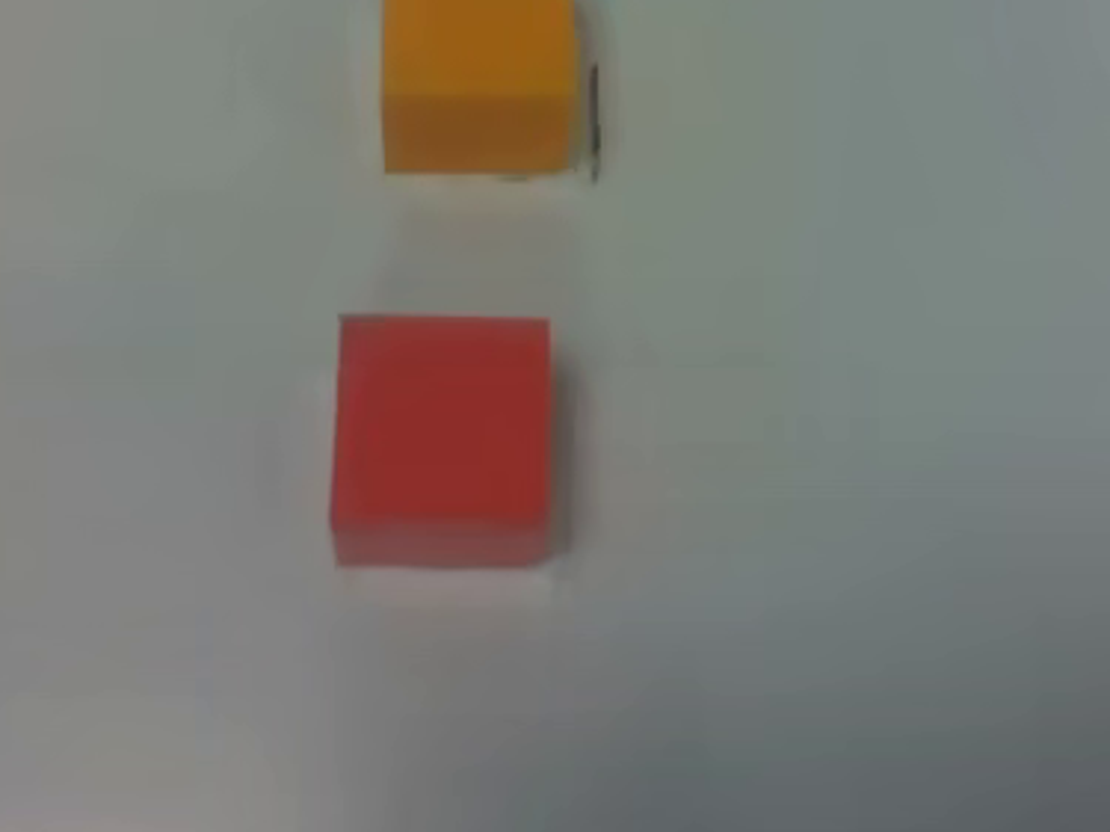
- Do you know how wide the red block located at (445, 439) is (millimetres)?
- roughly 41 millimetres
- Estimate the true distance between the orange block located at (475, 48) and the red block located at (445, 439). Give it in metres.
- roughly 0.082 metres
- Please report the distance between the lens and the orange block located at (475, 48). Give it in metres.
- roughly 0.363 metres
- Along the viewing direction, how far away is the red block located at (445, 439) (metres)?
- roughly 0.329 metres
